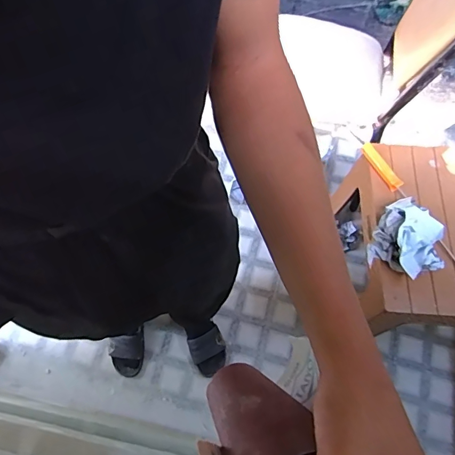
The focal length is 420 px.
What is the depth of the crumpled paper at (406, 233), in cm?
94.4
